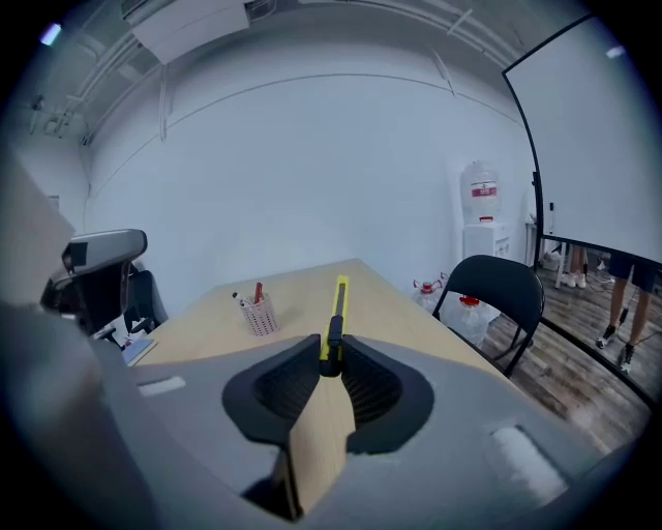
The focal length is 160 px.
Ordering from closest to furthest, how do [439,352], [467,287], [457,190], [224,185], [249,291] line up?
[439,352]
[467,287]
[249,291]
[224,185]
[457,190]

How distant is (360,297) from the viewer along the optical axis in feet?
1.602

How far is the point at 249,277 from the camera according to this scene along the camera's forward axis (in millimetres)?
962

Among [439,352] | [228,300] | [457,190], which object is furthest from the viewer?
[457,190]

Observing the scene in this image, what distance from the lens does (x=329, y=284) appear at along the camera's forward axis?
65.4cm

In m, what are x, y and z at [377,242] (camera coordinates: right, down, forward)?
(0.293, -0.116, 0.982)

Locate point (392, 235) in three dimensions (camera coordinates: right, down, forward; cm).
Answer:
(39.9, -16.6, 97.8)

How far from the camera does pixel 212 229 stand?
0.867m

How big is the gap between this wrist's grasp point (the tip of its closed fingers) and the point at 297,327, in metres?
0.315

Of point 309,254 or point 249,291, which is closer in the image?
point 249,291

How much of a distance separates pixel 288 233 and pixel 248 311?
25.61 inches

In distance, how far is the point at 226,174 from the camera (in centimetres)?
79.6

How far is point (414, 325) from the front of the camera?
1.018ft

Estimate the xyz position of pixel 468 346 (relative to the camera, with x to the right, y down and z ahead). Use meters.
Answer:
(0.249, 0.156, 0.209)

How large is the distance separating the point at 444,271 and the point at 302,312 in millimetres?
1150

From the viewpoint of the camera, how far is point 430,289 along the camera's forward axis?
90.0 centimetres

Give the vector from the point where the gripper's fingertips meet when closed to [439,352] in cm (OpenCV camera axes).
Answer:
(19.8, 11.0, 11.5)

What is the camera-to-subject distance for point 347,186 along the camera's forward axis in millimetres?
887

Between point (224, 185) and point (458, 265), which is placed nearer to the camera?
point (458, 265)

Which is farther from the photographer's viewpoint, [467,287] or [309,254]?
[309,254]

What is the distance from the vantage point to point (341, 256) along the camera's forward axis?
0.985 metres

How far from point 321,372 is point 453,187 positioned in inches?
54.71

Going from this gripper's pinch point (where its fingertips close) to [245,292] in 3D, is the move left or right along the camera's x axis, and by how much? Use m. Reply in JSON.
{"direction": "left", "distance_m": 0.423}

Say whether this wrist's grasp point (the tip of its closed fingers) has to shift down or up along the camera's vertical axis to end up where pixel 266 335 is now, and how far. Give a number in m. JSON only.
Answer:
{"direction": "down", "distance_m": 0.140}

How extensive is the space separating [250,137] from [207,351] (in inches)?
43.82

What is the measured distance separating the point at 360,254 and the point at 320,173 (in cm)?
55.6

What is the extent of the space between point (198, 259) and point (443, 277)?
1.727m
